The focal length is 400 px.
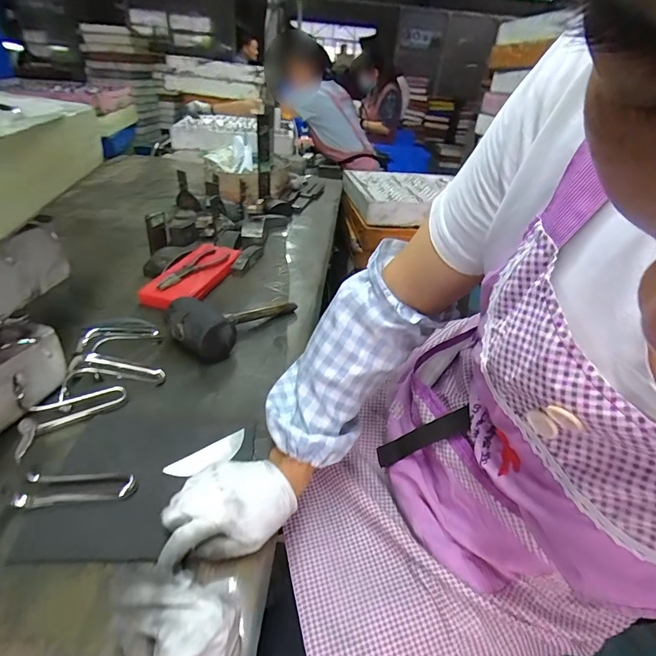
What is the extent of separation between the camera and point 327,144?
2.23 meters

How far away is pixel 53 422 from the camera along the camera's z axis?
1.616ft

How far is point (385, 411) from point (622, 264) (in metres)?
0.41

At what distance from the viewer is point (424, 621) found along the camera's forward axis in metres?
0.41

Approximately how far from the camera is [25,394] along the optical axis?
48.8 cm

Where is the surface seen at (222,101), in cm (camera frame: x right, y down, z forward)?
(-60.7, -130.5, 230.4)

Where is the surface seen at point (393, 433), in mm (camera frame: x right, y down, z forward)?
(81, 130, 495)

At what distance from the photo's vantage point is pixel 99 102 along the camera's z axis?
185.6cm

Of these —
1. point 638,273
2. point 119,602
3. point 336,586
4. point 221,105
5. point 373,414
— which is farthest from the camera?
point 221,105

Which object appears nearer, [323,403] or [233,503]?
[233,503]

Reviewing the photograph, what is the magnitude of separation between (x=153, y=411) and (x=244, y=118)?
2.16 m

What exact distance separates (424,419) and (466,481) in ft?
0.27

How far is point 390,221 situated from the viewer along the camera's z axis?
5.069 ft

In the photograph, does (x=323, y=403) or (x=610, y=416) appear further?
(x=323, y=403)

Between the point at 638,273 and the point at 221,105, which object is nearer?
the point at 638,273

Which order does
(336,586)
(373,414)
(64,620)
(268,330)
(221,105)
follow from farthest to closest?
(221,105), (268,330), (373,414), (336,586), (64,620)

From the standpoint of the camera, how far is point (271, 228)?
1.15 meters

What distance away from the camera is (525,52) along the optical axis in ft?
5.05

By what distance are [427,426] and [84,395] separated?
0.43 meters

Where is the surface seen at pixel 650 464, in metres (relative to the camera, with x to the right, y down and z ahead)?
(0.166, 0.070, 0.205)

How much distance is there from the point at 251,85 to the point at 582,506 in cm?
280.0

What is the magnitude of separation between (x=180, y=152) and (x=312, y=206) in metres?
0.88

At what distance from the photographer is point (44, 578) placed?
353 mm
